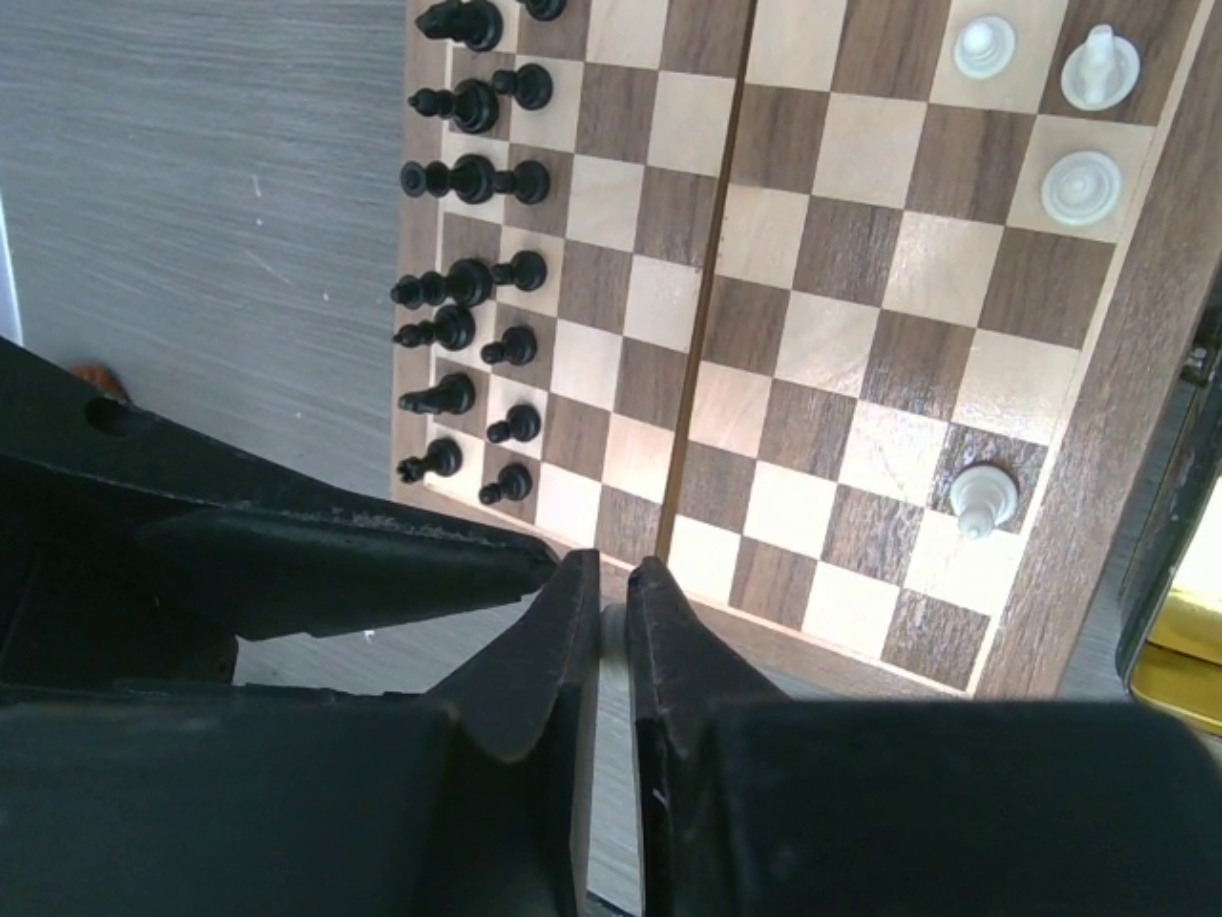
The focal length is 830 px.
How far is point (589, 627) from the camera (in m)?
0.10
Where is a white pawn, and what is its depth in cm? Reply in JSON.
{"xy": [984, 495], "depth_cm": 25.7}
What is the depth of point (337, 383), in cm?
43.0
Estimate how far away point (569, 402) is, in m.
0.33
